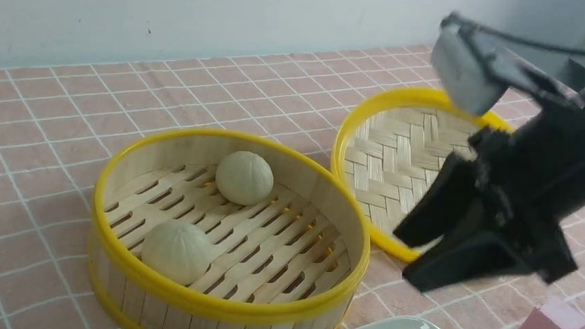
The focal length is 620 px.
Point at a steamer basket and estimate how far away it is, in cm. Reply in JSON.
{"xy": [290, 276], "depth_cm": 48.8}
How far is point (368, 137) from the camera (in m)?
0.65
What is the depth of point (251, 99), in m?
0.73
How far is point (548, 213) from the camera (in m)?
0.35
